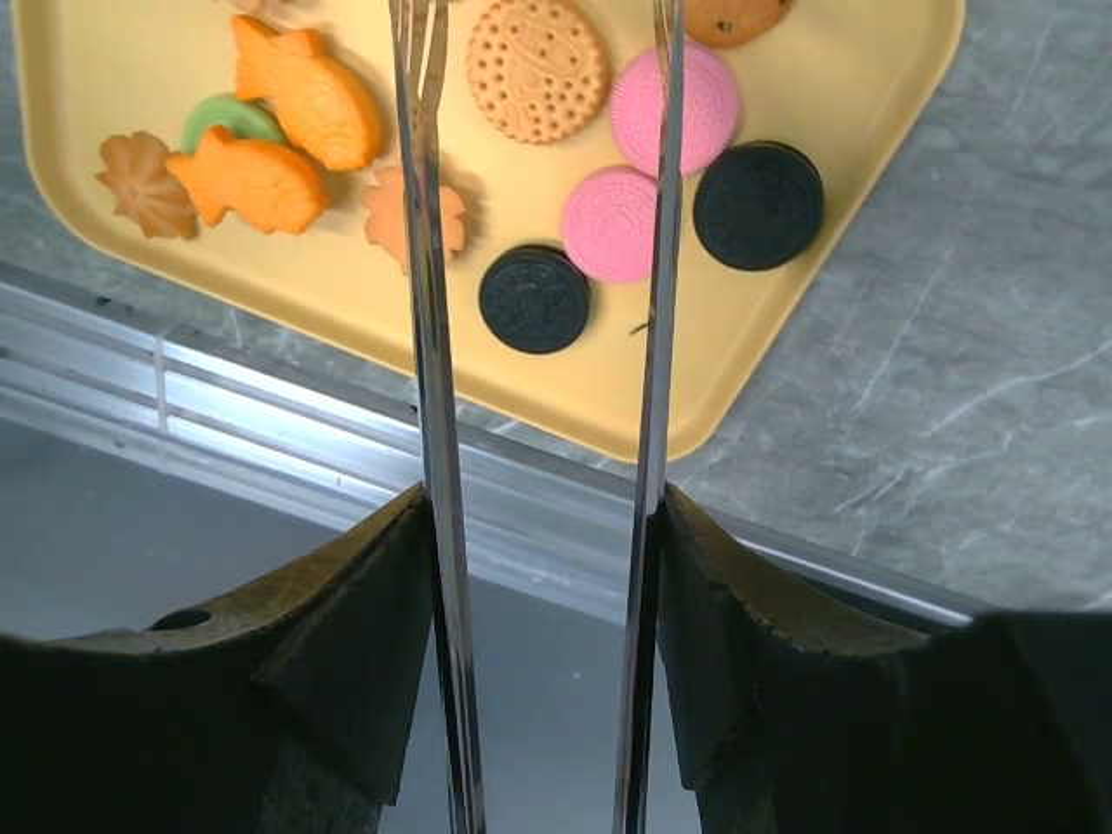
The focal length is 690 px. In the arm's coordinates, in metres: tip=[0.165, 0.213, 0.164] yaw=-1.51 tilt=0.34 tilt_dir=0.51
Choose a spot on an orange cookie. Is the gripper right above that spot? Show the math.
Orange cookie: pixel (539, 65)
Going straight down, the gripper lands at: (615, 263)
Offset right in the picture ≈ -0.028 m
Offset up in the picture ≈ 0.071 m
Picture right, in the arm's axes = (cos(yaw), sin(yaw)) = (cos(-1.51), sin(-1.51)) = (0.061, -0.998)
Picture up, in the arm's axes = (-sin(yaw), cos(yaw)) = (0.998, 0.061)
Move = offset right × picture right + offset up × picture up = -0.028 × (0.061, -0.998) + 0.071 × (0.998, 0.061) = (0.069, 0.032) m
New position = tip + move = (0.165, 0.213) + (0.069, 0.032) = (0.234, 0.245) m
Distance to move = √(0.069² + 0.032²) = 0.076 m
Lined up (within 0.02 m)? 0.076 ≥ 0.02, so no
